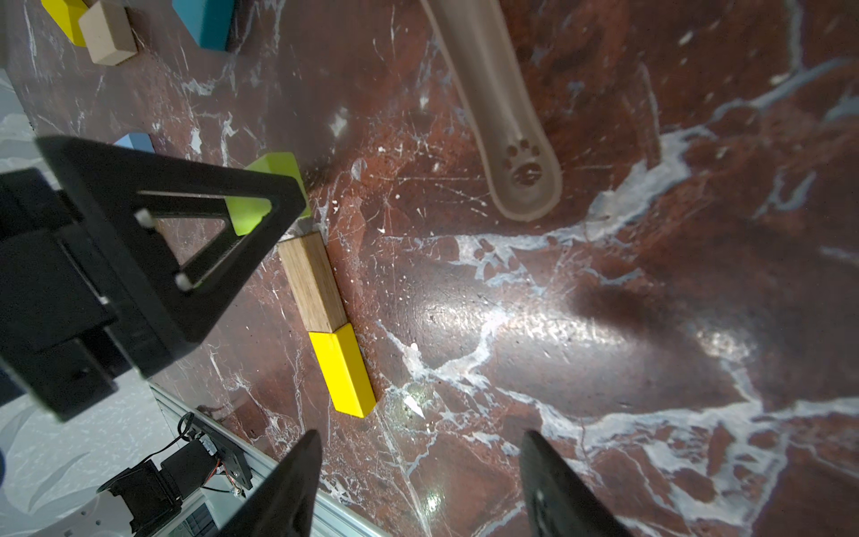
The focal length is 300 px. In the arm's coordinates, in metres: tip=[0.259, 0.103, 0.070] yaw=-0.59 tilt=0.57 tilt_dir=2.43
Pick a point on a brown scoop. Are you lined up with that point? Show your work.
Brown scoop: at (484, 88)
Where the gripper would land: (494, 335)
Error right in the image ≈ -0.007 m
Error up in the image ≈ 0.097 m
Image right, in the arm's axes = (cos(yaw), sin(yaw)) = (cos(-0.59), sin(-0.59)) = (0.831, -0.556)
Image up, in the arm's axes = (-sin(yaw), cos(yaw)) = (0.556, 0.831)
Move = error right * image right + error up * image up = -0.007 * (0.831, -0.556) + 0.097 * (0.556, 0.831) = (0.048, 0.084) m
New position = tip + move = (0.259, 0.103) + (0.048, 0.084) = (0.307, 0.187) m
Distance to move = sqrt(0.048^2 + 0.084^2) = 0.097 m
Lined up (within 0.02 m)? 0.097 >= 0.02, so no
